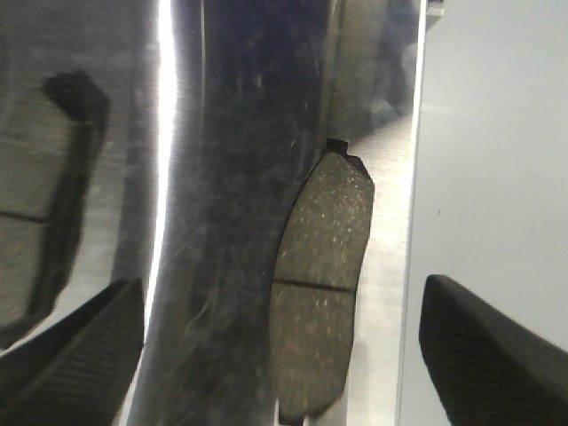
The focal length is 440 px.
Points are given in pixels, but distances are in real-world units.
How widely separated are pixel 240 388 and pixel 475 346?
122 millimetres

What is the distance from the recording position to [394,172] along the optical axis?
188 mm

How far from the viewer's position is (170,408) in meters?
0.184

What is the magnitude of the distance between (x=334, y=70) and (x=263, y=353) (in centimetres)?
12.6

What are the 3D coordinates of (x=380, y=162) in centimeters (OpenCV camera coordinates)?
(4.2, -1.6, 18.9)

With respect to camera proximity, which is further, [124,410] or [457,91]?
[457,91]

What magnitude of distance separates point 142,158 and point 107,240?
0.039m

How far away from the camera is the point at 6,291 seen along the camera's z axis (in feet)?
0.590

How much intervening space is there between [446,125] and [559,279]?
37.8 centimetres

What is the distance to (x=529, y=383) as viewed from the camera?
0.223 feet

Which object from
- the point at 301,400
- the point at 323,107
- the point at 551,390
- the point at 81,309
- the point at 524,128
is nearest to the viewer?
the point at 551,390

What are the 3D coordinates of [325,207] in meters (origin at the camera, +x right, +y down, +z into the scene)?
(0.017, 0.003, 0.178)

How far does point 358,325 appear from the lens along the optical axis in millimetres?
182

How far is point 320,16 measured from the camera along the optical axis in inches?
7.77

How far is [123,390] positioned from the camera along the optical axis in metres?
0.103

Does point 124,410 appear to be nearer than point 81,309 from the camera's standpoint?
No

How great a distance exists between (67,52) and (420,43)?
0.160 meters

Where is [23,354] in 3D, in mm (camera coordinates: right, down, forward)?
(-45, 27, 76)

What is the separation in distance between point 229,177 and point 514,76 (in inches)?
35.66

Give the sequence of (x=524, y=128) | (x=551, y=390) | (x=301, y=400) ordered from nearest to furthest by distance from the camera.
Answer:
(x=551, y=390) → (x=301, y=400) → (x=524, y=128)

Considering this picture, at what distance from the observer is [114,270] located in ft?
0.627

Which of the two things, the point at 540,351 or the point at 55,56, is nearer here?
the point at 540,351

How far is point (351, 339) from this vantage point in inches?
6.85
